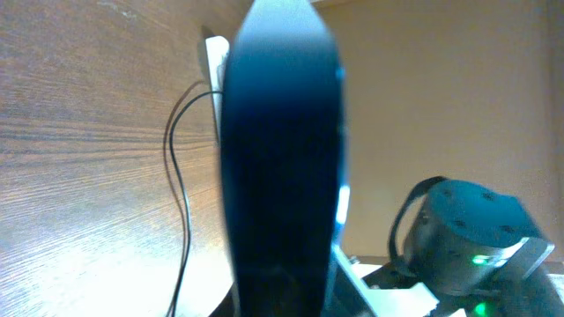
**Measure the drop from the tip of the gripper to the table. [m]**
I'd estimate 0.222 m.

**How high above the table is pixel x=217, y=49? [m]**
It's 0.017 m up.

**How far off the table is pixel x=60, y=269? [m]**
It's 0.000 m up.

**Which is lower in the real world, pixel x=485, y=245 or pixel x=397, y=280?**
It's pixel x=397, y=280.

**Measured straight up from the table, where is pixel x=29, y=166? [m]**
Its height is 0.000 m.

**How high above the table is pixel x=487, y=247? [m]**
It's 0.317 m up.

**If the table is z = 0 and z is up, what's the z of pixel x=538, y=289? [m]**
Its height is 0.369 m.

